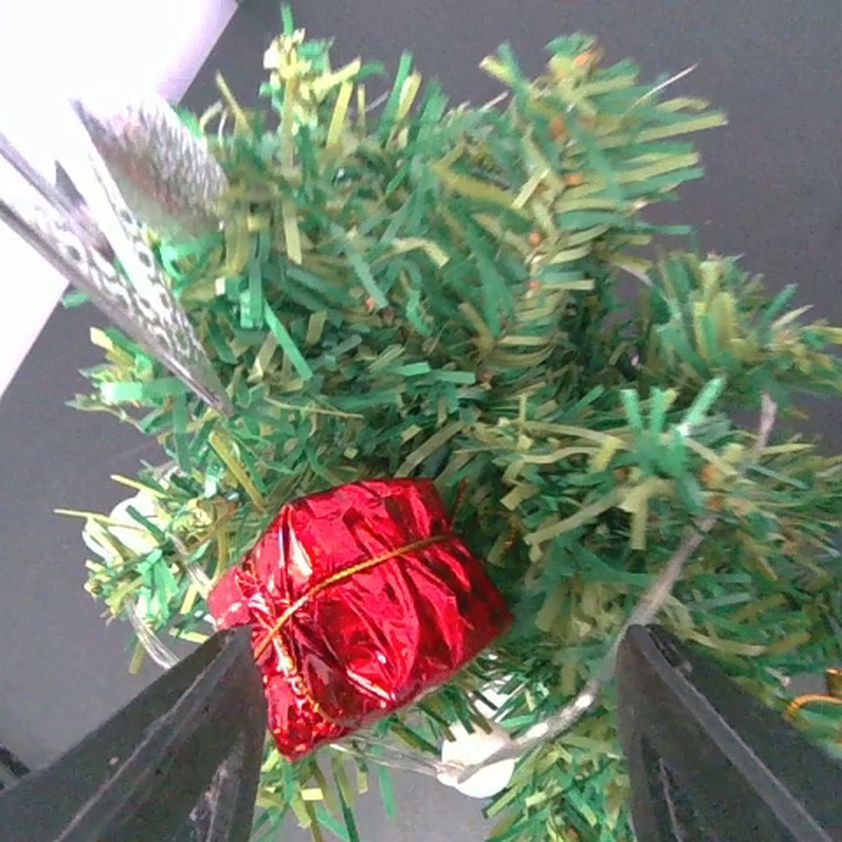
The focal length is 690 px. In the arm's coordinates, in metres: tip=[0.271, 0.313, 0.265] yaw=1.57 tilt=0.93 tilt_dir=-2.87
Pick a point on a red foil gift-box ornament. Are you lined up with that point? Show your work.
Red foil gift-box ornament: pixel (367, 604)
Where the gripper would land if lowered straight down: (465, 668)
Gap right in the image: about -0.012 m
Gap up in the image: about 0.008 m
Image right, in the arm's axes = (cos(yaw), sin(yaw)) = (cos(1.57), sin(1.57)) = (0.001, 1.000)
Image up, in the arm's axes = (-sin(yaw), cos(yaw)) = (-1.000, 0.001)
Move = gap right * image right + gap up * image up = -0.012 * (0.001, 1.000) + 0.008 * (-1.000, 0.001) = (-0.008, -0.012) m
New position = tip + move = (0.271, 0.313) + (-0.008, -0.012) = (0.263, 0.301) m
Distance to move = sqrt((-0.008)^2 + (-0.012)^2) = 0.014 m
Lined up (within 0.02 m)? 0.014 < 0.02, so yes
